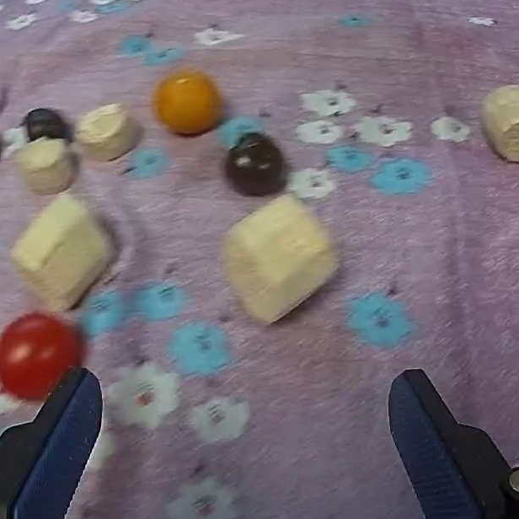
Is the orange located at (189, 105) too wide relative to a 7 cm gripper opening? Return JSON. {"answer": false}
Getting the orange located at (189, 105) to the red tomato located at (34, 349) means moving it which way on screen, right or left? Return JSON. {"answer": "left"}
left or right: which way does the red tomato located at (34, 349) go to reach the pale chunk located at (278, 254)? Return JSON. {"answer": "right"}
Is the orange located at (189, 105) farther from or closer to the camera than the red tomato located at (34, 349)? State which. Return JSON. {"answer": "farther"}
Is the pale chunk slimmer than 2 cm? Return JSON. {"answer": false}
Which direction on screen, down or up, brings the orange located at (189, 105) to the red tomato located at (34, 349)? Return JSON. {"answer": "down"}
